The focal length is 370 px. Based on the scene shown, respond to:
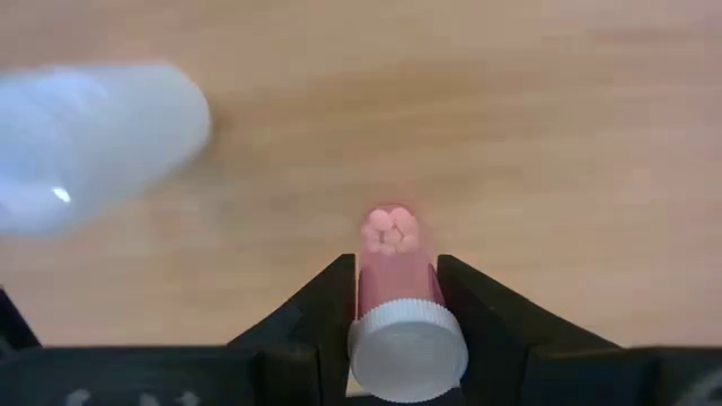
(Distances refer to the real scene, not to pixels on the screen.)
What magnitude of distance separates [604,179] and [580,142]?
0.017 metres

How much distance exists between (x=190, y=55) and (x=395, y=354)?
0.110 m

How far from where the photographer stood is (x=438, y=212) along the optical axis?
0.136 meters

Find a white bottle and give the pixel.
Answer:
[96,140]

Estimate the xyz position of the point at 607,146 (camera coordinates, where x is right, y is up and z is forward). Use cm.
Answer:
(8.2, 2.0, 12.2)

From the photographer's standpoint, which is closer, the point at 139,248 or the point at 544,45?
the point at 544,45

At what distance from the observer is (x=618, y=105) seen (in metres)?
0.117

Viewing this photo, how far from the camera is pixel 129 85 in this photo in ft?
0.301

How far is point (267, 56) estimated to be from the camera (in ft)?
0.384

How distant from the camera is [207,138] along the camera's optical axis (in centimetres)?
12.2

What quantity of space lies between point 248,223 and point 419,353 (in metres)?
0.091

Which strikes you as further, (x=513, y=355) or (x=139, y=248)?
(x=139, y=248)

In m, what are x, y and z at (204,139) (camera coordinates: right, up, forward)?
(-0.052, 0.022, 0.119)

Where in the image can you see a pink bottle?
(392, 265)

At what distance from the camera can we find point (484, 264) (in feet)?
0.473

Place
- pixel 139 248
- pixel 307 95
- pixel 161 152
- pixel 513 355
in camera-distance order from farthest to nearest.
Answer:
pixel 139 248
pixel 307 95
pixel 161 152
pixel 513 355

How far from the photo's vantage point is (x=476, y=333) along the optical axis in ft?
0.249

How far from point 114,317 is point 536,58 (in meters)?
0.204

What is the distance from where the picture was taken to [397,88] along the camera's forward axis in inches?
4.67
